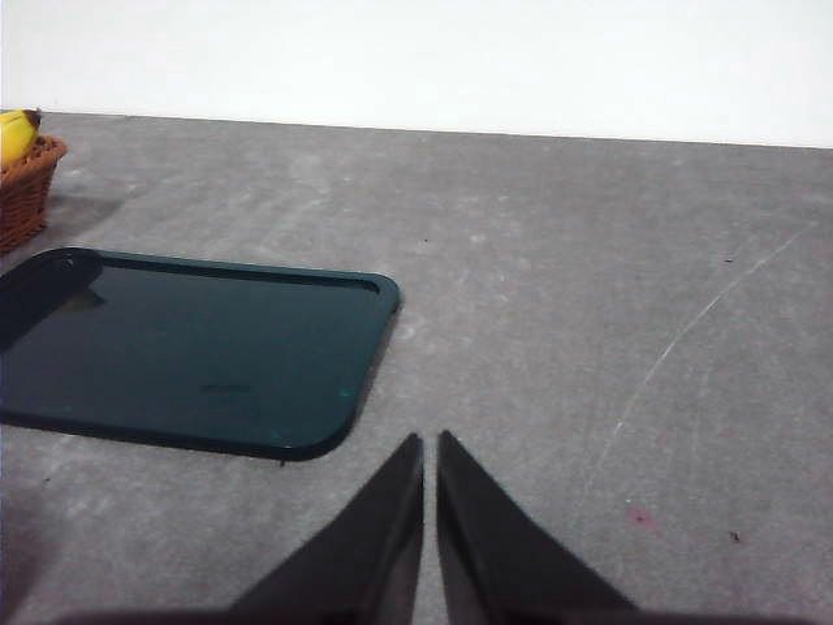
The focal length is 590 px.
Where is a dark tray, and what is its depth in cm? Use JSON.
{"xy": [218, 357], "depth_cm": 33.4}
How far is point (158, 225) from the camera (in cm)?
48.5
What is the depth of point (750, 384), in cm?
32.1
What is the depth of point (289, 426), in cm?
28.6
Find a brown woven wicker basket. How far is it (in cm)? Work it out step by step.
Position in the image: (27, 179)
Opposite edges: (8, 250), (40, 137)
Span in pixels = √((40 - 8)² + (250 - 137)²) = 117 px
Physical span ≈ 9.1 cm
Depth = focal length × physical span / span in pixels = 590 × 9.1 / 117 = 45.9 cm
